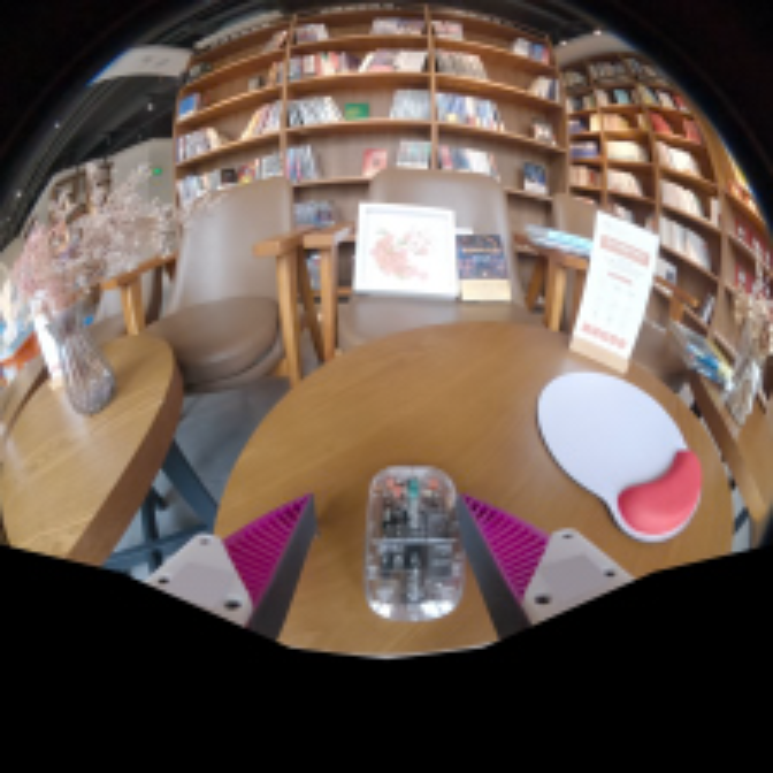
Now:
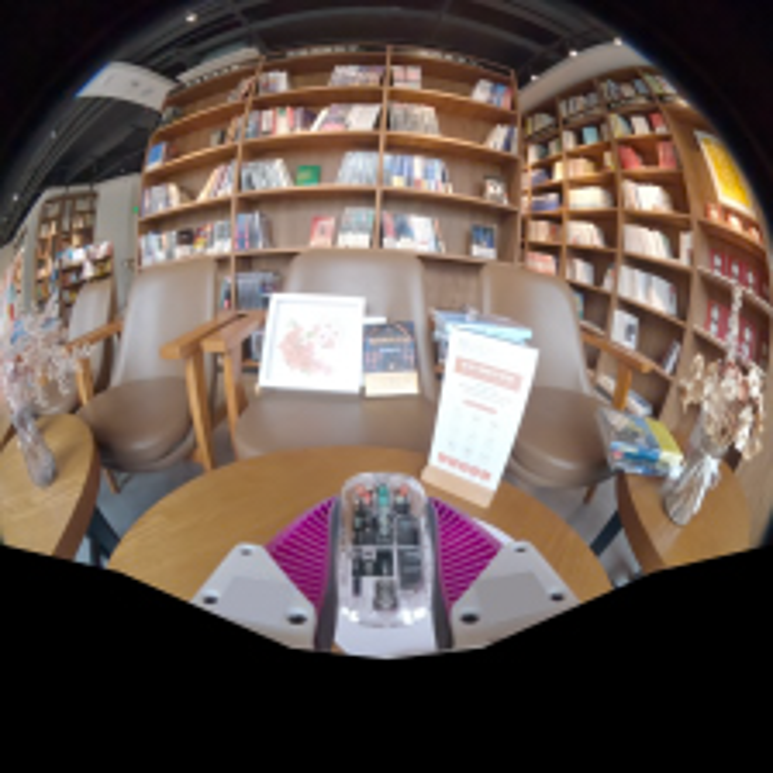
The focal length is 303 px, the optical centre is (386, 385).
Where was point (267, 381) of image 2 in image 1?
[362, 284]
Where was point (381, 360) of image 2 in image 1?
[474, 268]
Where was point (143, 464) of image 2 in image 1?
[222, 379]
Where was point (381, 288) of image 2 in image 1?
[465, 203]
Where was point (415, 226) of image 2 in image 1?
[472, 159]
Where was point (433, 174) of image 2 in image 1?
[484, 113]
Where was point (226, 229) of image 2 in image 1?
[275, 163]
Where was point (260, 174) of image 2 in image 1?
[308, 110]
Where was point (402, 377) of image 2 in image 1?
[495, 284]
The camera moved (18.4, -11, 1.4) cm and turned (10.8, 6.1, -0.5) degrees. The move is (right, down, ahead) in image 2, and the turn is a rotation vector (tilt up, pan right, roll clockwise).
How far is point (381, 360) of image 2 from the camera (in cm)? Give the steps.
Same point in image 1: (474, 268)
Lens distortion: too large to triangulate
Depth ≈ 87.1 cm
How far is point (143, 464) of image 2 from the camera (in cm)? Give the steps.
Same point in image 1: (222, 379)
Lens distortion: too large to triangulate
Depth ≈ 55.2 cm
